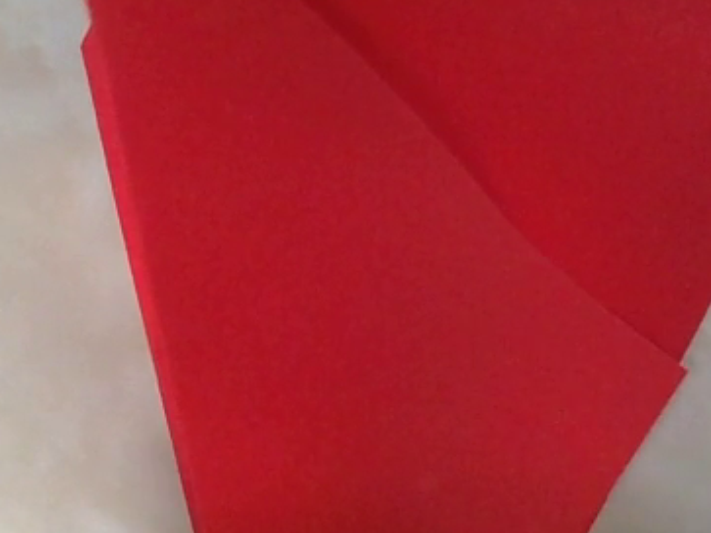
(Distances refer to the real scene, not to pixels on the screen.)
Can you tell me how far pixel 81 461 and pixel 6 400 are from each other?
1.4cm

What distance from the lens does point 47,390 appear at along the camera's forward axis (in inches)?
4.18

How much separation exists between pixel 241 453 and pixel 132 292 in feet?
0.10

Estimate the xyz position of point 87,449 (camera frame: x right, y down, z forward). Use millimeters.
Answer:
(-37, 26, 105)

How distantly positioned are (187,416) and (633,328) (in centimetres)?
6.1

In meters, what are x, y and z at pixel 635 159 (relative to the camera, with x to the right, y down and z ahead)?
(0.039, -0.015, 0.109)

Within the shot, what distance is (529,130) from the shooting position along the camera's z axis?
0.11m

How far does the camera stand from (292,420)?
9.2 cm

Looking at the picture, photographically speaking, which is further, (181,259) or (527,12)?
(527,12)

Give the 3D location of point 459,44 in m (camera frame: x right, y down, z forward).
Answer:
(0.014, -0.030, 0.108)

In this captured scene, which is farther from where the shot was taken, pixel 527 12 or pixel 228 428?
pixel 527 12

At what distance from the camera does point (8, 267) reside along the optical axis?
0.11 m

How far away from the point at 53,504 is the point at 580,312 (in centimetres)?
7.7

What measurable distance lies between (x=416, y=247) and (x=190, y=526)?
0.160ft

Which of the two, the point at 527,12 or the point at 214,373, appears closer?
the point at 214,373

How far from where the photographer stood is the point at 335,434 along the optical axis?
3.67 inches

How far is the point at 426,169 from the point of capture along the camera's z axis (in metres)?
0.10

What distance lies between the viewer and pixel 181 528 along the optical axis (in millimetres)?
103

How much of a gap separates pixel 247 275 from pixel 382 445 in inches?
1.06

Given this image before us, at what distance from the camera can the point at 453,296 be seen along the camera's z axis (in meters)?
0.10

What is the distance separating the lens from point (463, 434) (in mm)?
97
